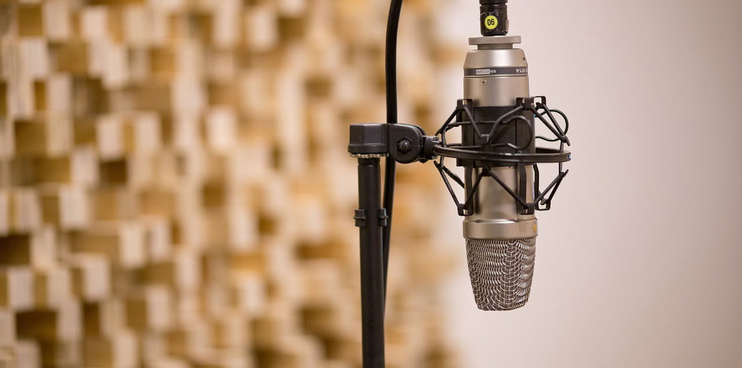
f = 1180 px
How far do you reckon the microphone mesh grille at pixel (x=501, y=272) is from the condenser microphone at pixel (x=493, y=200)?
a. 10.4 centimetres
b. 5.7 centimetres
b
Please tell me how long the condenser microphone at pixel (x=493, y=200) is.
a. 22.4 centimetres
b. 15.7 centimetres
a
In this image, is the microphone mesh grille at pixel (x=501, y=272) narrower than 2.3 centimetres?
a. Yes
b. No
b
What gripper opening do I need for the condenser microphone at pixel (x=493, y=200)?
a. 5.0 centimetres
b. 2.5 centimetres
c. 10.2 centimetres
a
